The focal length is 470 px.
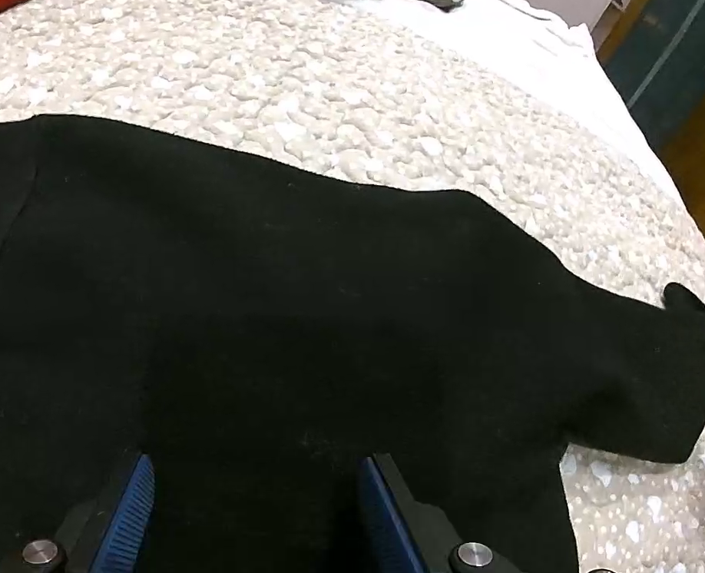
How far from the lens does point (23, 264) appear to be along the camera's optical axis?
0.434 feet

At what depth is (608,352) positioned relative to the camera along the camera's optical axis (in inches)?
8.77

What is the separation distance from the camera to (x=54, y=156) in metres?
0.16

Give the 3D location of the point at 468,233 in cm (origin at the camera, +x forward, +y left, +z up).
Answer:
(22.7, -5.7, 2.6)

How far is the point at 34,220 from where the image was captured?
0.14m

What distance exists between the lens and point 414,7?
1.822ft

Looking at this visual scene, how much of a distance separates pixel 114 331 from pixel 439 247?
0.470 ft

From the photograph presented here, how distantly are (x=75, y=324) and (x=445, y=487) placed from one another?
13.5 centimetres

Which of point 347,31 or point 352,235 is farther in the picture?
point 347,31

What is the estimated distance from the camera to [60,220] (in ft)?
0.49

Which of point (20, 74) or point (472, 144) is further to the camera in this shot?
point (472, 144)

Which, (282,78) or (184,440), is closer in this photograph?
(184,440)

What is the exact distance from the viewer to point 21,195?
148mm

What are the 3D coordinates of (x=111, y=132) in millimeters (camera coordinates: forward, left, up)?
(178, 99, 70)

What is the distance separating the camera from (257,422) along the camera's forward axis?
13.7cm

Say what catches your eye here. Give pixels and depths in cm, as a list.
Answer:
- beige dotted bedspread (261,57): 29.8 cm

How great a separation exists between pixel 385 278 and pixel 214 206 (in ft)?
0.24

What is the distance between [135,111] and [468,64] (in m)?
0.37
